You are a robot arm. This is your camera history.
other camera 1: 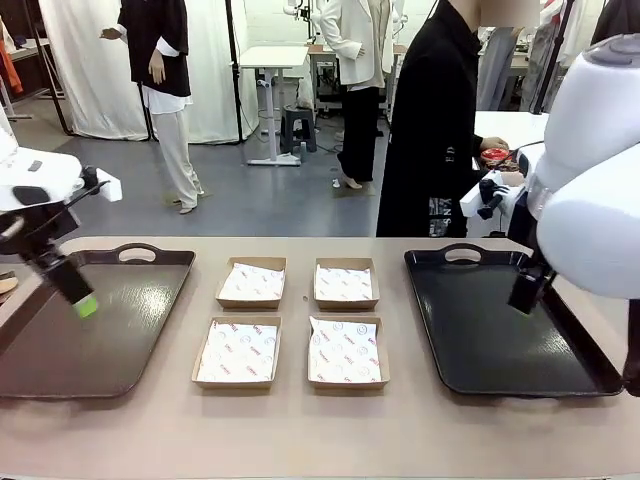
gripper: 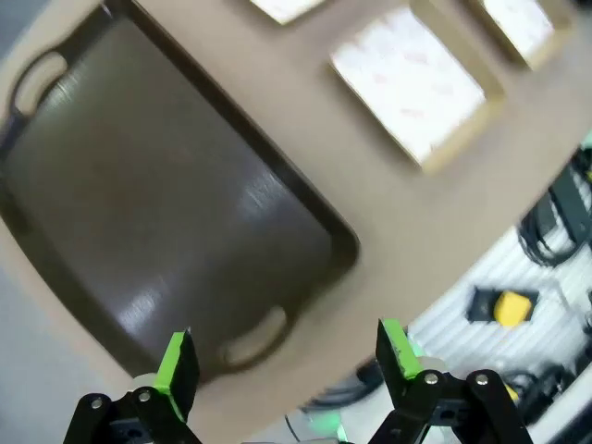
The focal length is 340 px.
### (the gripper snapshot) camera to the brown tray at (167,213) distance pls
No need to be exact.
I'd say 31 centimeters.

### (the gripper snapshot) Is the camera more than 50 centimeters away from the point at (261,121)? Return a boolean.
False

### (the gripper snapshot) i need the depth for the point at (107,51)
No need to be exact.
The point at (107,51) sits about 29 centimeters away.

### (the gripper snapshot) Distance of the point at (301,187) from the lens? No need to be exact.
Its depth is about 30 centimeters.

